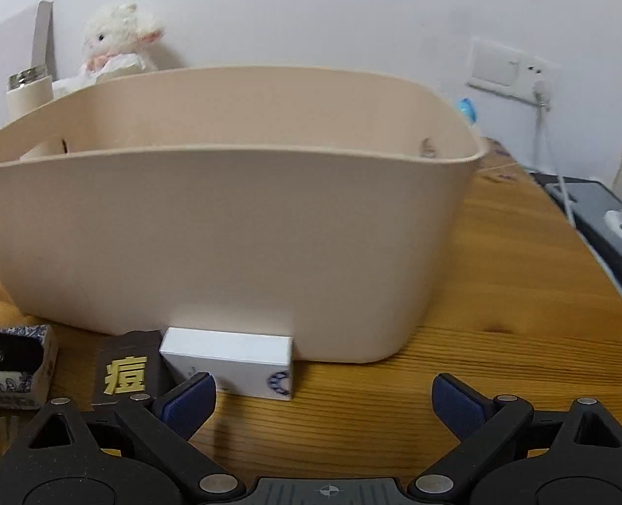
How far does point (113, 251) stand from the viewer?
13.3 centimetres

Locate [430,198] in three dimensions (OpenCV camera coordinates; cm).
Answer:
(3.8, -1.8, 11.3)

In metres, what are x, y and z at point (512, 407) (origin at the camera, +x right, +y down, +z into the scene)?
(0.052, 0.039, 0.078)

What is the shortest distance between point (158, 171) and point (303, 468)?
5.06 inches

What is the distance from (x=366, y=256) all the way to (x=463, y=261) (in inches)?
6.53

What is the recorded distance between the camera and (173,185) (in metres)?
0.111

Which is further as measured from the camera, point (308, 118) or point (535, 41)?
point (535, 41)

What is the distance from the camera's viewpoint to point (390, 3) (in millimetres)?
467

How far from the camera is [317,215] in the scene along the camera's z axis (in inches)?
4.61

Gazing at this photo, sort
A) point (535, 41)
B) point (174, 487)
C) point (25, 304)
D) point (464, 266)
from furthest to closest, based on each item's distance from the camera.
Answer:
point (535, 41) > point (464, 266) > point (25, 304) > point (174, 487)

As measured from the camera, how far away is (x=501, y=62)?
1.614 ft

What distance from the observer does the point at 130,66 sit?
0.442 m

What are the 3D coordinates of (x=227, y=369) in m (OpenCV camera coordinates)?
(-0.036, 0.049, 0.148)

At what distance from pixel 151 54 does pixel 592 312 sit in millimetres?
715

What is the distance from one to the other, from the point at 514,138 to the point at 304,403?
2.033 ft

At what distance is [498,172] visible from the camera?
1.421 ft

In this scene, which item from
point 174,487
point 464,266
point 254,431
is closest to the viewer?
point 174,487

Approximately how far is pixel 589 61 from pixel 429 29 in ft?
1.027

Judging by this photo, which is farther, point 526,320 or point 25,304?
point 526,320

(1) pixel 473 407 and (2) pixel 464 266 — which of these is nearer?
(1) pixel 473 407

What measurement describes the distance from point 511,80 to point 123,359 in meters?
0.654

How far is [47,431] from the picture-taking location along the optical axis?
6.5cm

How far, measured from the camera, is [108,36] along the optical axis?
42.2cm
